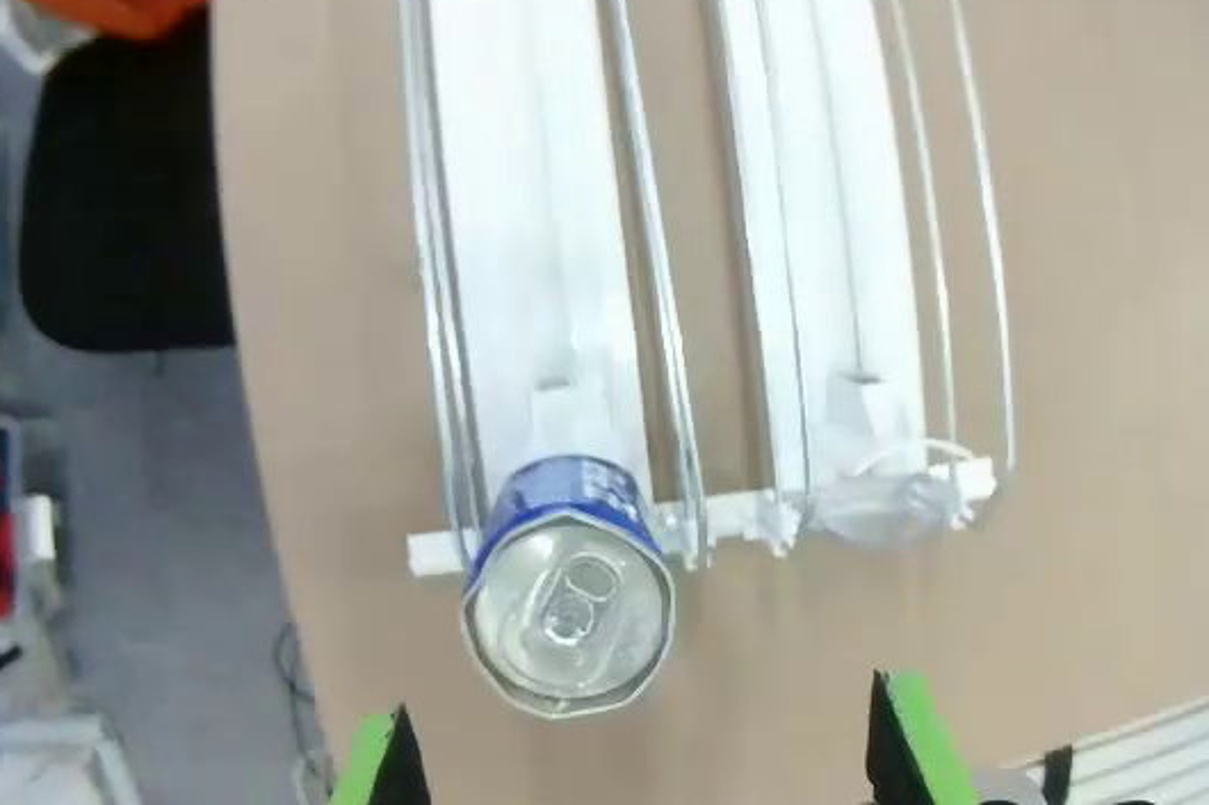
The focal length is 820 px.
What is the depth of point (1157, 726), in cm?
53.4
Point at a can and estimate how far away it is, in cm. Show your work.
Location: (569, 594)
Endpoints: (468, 587), (671, 587)
Size in pixels = 671 - 468 = 203 px
Real size ≈ 4.8 cm
Depth = focal length * real size / size in pixels = 820 * 4.8 / 203 = 19.4 cm
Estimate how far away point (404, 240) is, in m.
0.31
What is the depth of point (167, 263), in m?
0.77
